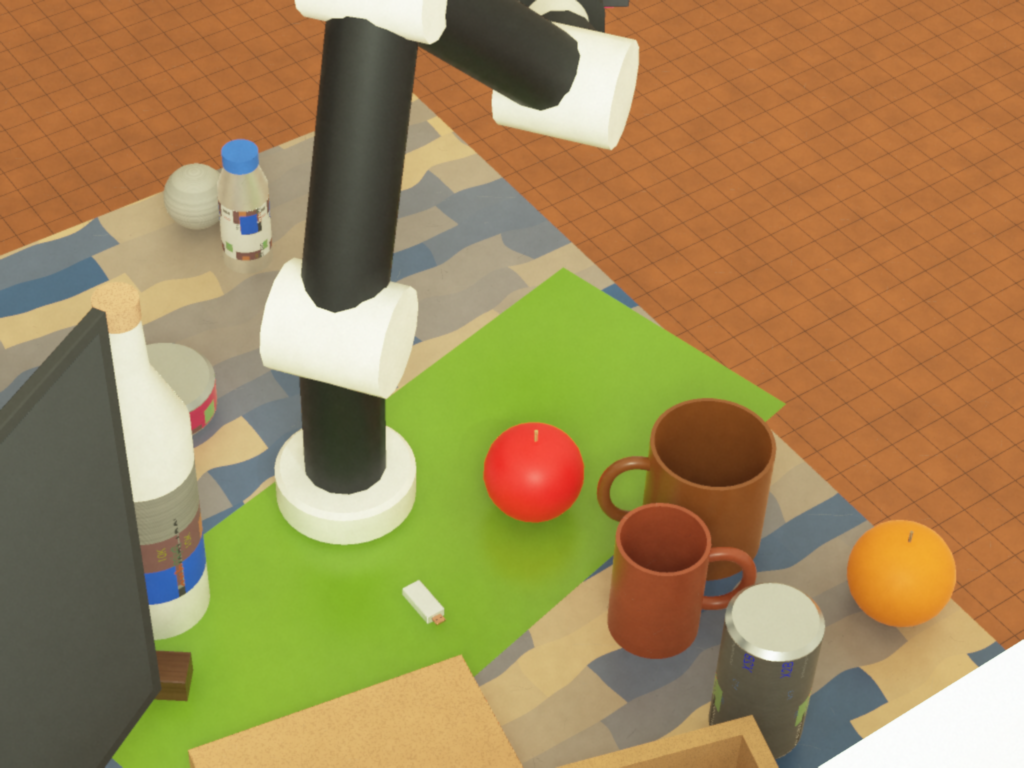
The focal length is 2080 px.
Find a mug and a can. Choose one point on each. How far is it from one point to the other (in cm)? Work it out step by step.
Mug: pixel (661, 599), depth ≈ 145.5 cm
Can: pixel (768, 662), depth ≈ 136.0 cm
Gap in the image plane ≈ 7.1 cm
Depth gap = 145.5 − 136.0 = 9.5 cm
Straight-line distance = √(gap in the image plane² + depth gap²) = √(7.1² + 9.5²) = 11.9 cm
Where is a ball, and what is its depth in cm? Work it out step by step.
Location: (193, 196)
Edge pixels: (191, 164), (191, 228)
Size in pixels = 228 − 164 = 64 px
Real size ≈ 5.5 cm
Distance = focal length × real size / size in pixels = 2080 × 5.5 / 64 = 178.8 cm
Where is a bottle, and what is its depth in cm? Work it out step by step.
Location: (244, 209)
Edge pixels: (219, 208), (268, 204)
Size in pixels = √((268 − 219)² + (208 − 204)²) = 49 px
Real size ≈ 4.1 cm
Distance = focal length × real size / size in pixels = 2080 × 4.1 / 49 = 174.0 cm
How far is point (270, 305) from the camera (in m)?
1.446
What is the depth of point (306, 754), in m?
1.408
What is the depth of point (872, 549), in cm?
149.8
